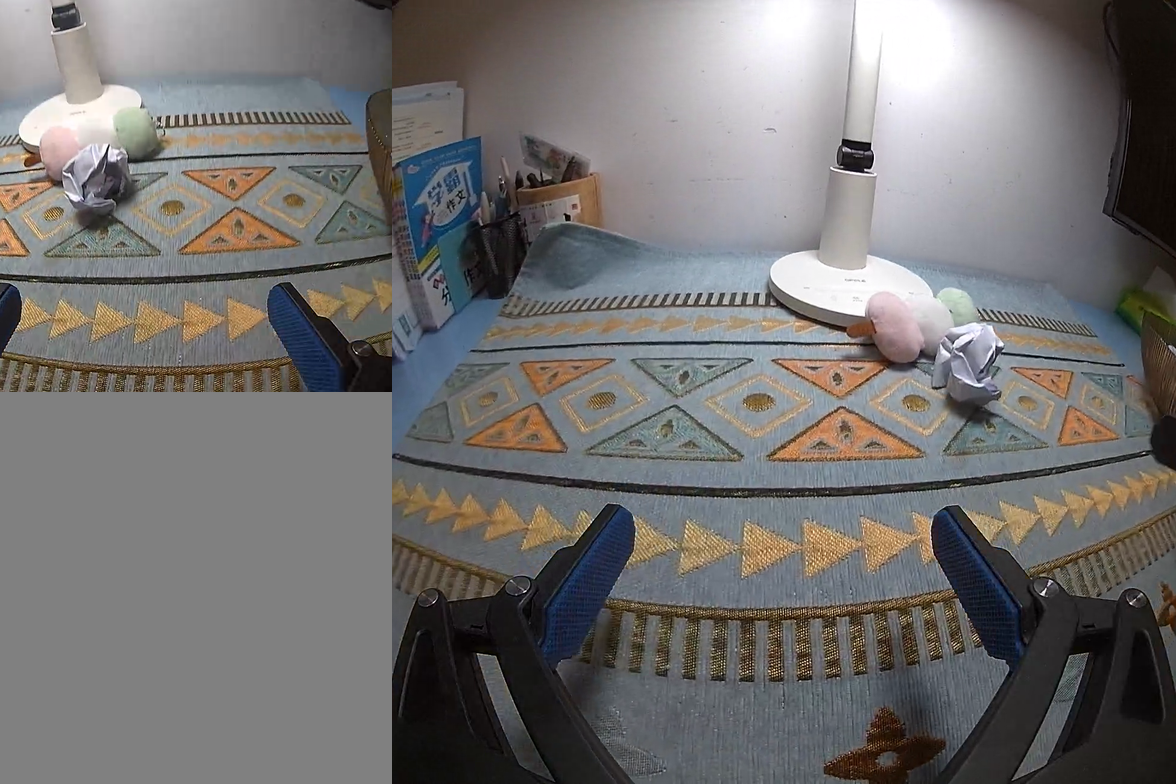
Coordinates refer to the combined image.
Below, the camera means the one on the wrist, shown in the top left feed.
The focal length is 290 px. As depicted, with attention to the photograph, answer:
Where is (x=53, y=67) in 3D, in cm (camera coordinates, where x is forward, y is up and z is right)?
(36.8, 19.5, -20.4)

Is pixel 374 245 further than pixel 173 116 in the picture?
No

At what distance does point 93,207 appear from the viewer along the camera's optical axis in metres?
0.203

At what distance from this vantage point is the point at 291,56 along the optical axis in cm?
38.5

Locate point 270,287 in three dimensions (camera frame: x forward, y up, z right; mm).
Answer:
(176, -57, 49)

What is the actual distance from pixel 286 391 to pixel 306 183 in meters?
0.171

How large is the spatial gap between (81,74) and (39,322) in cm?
28.6

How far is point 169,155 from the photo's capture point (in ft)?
0.913

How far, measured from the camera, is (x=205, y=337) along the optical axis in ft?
0.500

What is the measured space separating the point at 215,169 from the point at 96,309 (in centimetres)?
15.7

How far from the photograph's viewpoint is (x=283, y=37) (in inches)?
14.43

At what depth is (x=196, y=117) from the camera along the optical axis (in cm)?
33.0

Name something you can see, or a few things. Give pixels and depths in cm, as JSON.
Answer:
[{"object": "pale blue woven cloth", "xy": [140, 283], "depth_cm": 17.8}]

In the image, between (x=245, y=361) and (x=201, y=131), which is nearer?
(x=245, y=361)

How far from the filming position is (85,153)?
0.665ft

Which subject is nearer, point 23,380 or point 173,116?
point 23,380

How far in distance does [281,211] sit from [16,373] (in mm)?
216

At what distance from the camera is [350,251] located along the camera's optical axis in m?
0.194
